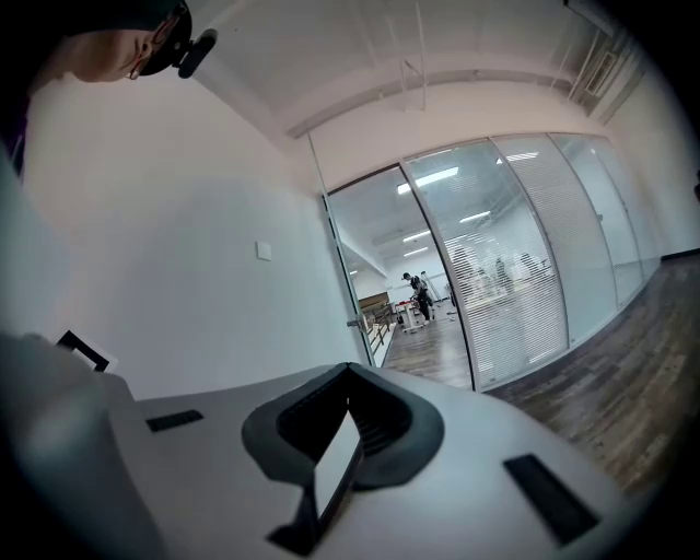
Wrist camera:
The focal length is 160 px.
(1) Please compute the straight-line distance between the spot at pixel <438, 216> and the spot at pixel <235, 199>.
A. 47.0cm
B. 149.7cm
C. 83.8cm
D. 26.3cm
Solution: B. 149.7cm
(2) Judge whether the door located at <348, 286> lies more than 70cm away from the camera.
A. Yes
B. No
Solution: A. Yes
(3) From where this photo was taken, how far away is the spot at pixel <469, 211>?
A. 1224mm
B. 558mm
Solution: A. 1224mm
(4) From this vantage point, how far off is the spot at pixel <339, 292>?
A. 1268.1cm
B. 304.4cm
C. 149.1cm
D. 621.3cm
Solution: C. 149.1cm
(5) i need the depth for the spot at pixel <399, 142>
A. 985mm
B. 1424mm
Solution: B. 1424mm
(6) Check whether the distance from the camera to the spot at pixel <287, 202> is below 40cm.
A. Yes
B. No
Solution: B. No
